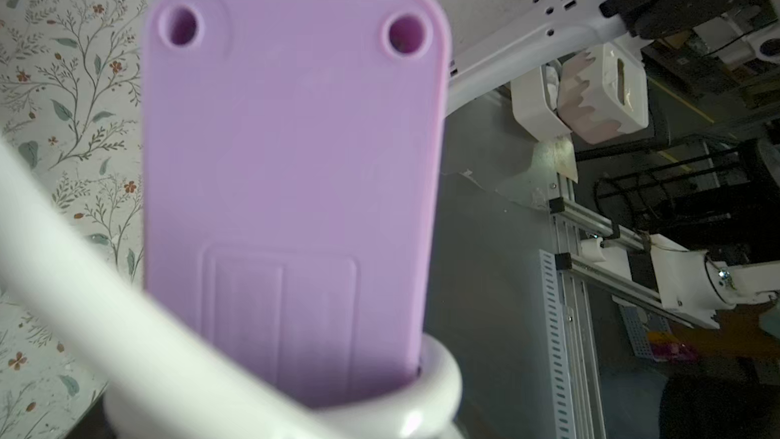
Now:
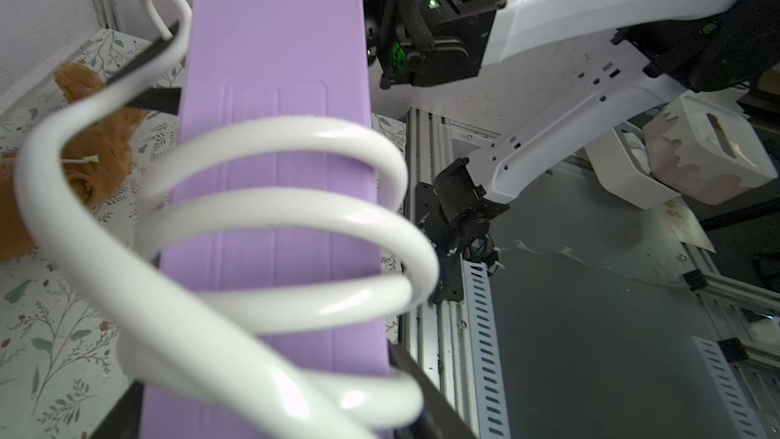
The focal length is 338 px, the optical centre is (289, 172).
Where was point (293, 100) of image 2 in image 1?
moved
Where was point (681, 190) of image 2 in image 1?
[573, 127]
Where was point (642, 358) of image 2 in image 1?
[499, 265]
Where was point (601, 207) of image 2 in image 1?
[506, 136]
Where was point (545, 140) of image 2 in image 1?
[480, 70]
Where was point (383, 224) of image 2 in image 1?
moved
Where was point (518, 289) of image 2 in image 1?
hidden
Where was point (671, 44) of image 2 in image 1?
out of view
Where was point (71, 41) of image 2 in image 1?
out of view
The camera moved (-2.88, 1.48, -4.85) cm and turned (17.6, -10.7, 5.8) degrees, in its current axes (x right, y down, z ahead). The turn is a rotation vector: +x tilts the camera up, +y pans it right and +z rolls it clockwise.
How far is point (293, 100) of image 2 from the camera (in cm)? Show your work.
In image 1: it moved, so can't triangulate
Estimated depth ~ 7.7 cm
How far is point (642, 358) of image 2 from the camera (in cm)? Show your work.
In image 1: (499, 265)
Lens distortion: small, but non-square pixels can throw off triangulation
Estimated depth ~ 48.5 cm
